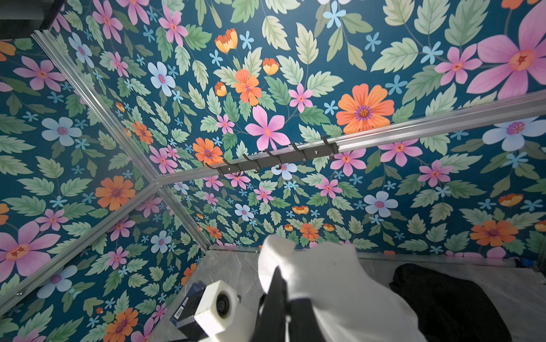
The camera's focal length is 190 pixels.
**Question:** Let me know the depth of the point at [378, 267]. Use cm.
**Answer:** That's 58.8 centimeters.

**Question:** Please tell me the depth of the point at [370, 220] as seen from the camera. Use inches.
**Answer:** I'd say 23.2 inches.

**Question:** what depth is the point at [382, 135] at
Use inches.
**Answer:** 16.4 inches.

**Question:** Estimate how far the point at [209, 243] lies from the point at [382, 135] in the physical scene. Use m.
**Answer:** The distance is about 0.956 meters.

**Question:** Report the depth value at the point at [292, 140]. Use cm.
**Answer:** Maybe 52.7 centimeters.

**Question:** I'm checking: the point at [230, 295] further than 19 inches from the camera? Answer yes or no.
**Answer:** No

